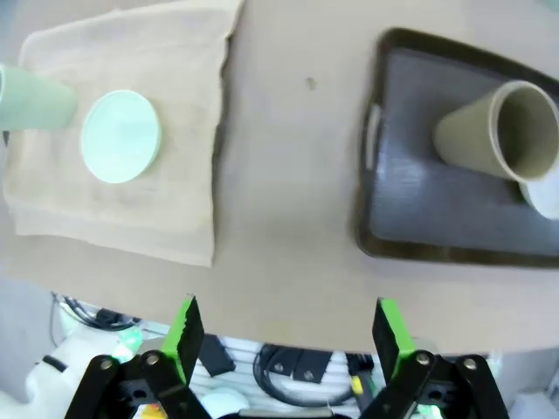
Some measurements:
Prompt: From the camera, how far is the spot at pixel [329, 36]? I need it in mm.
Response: 352 millimeters.

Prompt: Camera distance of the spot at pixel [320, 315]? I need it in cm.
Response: 42.0 centimeters.

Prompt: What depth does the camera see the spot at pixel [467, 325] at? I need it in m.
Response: 0.406 meters.

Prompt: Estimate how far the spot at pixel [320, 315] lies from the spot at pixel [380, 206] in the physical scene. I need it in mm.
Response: 168 millimeters.

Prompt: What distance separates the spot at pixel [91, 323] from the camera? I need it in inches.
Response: 22.6 inches.

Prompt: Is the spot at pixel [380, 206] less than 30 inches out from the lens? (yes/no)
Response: Yes.

